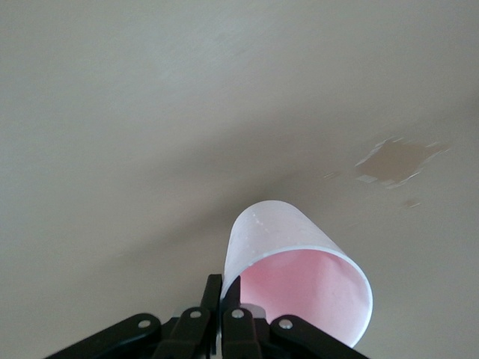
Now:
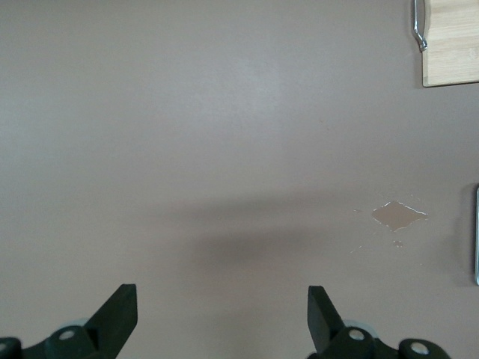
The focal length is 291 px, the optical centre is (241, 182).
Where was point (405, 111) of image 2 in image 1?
out of view
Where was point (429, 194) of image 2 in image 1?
[440, 110]
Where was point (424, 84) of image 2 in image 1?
out of view
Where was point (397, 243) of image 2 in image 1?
[407, 202]
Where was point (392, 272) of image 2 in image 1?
[410, 246]
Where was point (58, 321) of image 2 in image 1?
out of view
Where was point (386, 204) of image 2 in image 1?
[375, 149]
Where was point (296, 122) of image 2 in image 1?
[177, 58]
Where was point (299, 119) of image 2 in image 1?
[180, 51]
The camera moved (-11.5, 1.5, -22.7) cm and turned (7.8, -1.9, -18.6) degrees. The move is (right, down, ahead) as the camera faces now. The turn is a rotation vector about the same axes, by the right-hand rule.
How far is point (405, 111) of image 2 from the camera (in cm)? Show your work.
Same point in image 1: out of view, so can't triangulate
Depth ≈ 51.4 cm
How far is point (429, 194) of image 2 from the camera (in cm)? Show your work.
Same point in image 1: (440, 110)
Lens distortion: small
With the camera's turn undone = (440, 110) rotated by (-7.8, 1.9, 18.6) degrees = (459, 218)
Shift in x = 459 - 429 = 30 px
Pixels from centre = 459 - 241 = 218 px
Depth = (focal length × move right - pixels from centre × move ahead) / shift = (291 × (-11.5) - 218 × (-22.7)) / 30 = (-3346.5 - (-4948.6)) / 30 = 1602.1 / 30 = 53.4 cm
